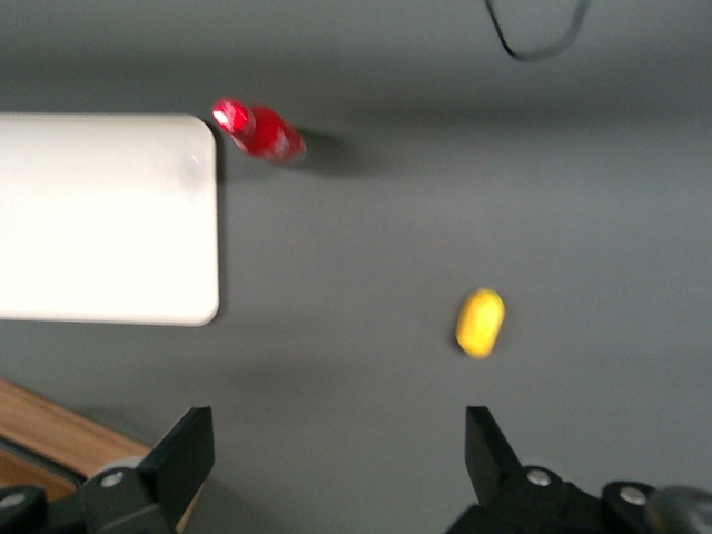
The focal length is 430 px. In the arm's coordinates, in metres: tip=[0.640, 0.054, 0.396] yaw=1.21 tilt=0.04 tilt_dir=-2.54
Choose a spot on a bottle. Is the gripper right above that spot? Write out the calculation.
Bottle: at (260, 132)
Where the gripper would land: (364, 276)
Error right in the image ≈ -0.087 m
Error up in the image ≈ 0.150 m
Image right, in the arm's axes = (cos(yaw), sin(yaw)) = (cos(1.21), sin(1.21)) = (0.353, 0.936)
Image up, in the arm's axes = (-sin(yaw), cos(yaw)) = (-0.936, 0.353)
Move = error right * image right + error up * image up = -0.087 * (0.353, 0.936) + 0.150 * (-0.936, 0.353) = (-0.171, -0.028) m
Target = tip + move = (0.640, 0.054) + (-0.171, -0.028) = (0.469, 0.026) m
Length of the move = sqrt((-0.171)^2 + (-0.028)^2) = 0.173 m
Lined up (within 0.02 m)? 0.173 >= 0.02, so no
